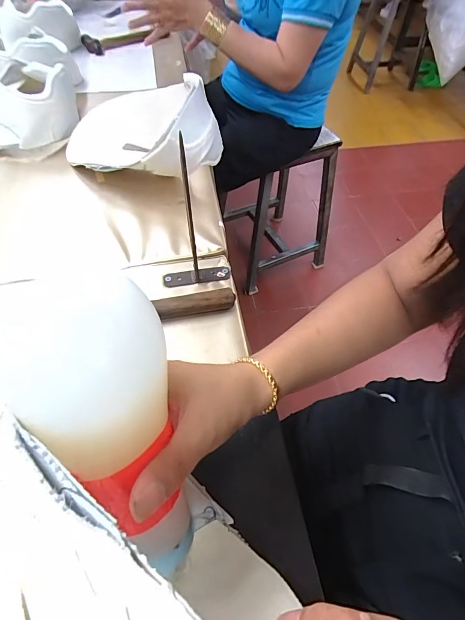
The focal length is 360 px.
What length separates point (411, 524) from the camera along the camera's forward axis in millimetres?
311

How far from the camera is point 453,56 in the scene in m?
1.82

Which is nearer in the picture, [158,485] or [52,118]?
[158,485]

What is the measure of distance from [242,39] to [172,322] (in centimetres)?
60.3

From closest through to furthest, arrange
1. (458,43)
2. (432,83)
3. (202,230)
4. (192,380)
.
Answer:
1. (192,380)
2. (202,230)
3. (458,43)
4. (432,83)

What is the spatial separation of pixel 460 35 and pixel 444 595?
2.37m

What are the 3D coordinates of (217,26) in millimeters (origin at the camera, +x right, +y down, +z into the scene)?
(-30, -549, 699)

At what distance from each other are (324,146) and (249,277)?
0.48 m

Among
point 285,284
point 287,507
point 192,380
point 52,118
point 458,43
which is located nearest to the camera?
point 192,380

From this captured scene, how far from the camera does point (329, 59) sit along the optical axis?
0.79 metres

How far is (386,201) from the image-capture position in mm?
1679

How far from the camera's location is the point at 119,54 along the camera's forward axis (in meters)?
0.85

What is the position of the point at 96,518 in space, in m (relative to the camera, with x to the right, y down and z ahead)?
(-0.042, 0.065, 0.112)

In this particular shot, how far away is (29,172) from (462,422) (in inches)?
25.80

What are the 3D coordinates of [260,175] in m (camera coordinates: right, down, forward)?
(0.075, -0.362, 0.971)

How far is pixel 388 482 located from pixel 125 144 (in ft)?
1.92

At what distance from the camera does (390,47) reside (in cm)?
213.0

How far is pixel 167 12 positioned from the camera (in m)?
0.69

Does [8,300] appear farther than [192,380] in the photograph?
Yes

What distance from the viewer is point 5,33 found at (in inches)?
29.49

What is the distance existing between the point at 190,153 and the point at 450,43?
6.777 feet

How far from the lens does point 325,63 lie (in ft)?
2.61

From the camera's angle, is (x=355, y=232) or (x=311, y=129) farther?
(x=355, y=232)
